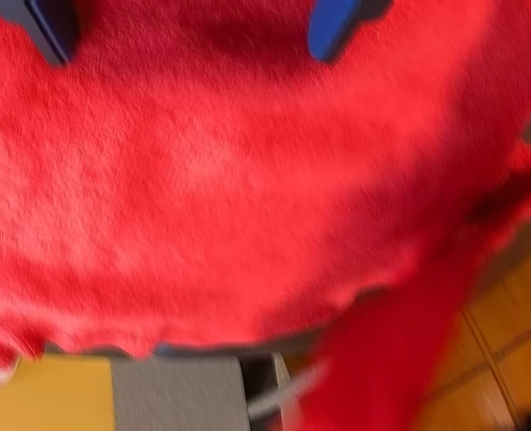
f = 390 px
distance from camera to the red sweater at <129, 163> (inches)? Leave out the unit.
5.3
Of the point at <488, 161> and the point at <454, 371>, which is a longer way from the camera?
point at <454, 371>
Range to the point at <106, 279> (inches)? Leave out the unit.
7.4
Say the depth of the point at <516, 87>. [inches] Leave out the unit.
6.8
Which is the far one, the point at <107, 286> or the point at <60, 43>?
point at <107, 286>
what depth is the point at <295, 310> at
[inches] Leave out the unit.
11.3
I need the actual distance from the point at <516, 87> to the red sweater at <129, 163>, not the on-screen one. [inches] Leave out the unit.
7.9
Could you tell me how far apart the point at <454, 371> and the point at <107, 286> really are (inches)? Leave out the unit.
45.5
